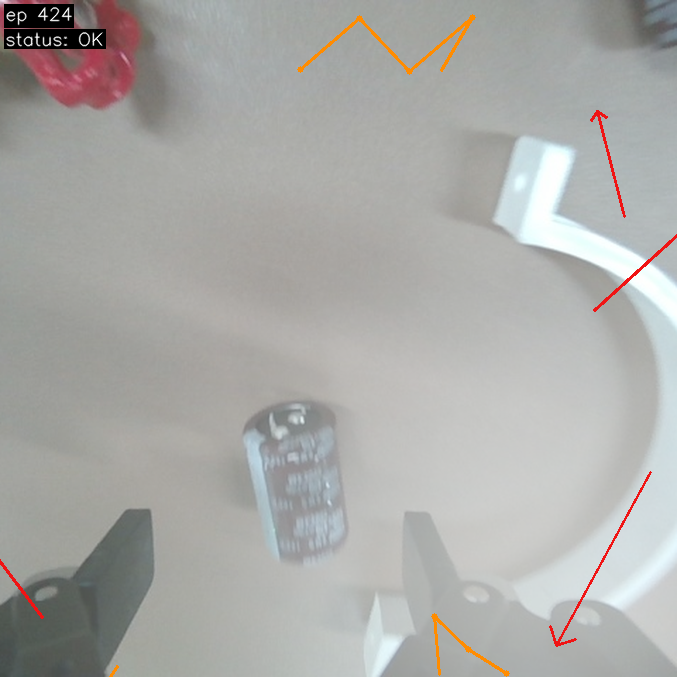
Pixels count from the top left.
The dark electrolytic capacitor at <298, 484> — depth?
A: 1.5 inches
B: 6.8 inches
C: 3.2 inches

B

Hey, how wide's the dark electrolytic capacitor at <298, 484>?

1.1 inches.

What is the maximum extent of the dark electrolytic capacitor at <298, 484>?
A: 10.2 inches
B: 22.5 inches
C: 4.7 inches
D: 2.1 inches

D

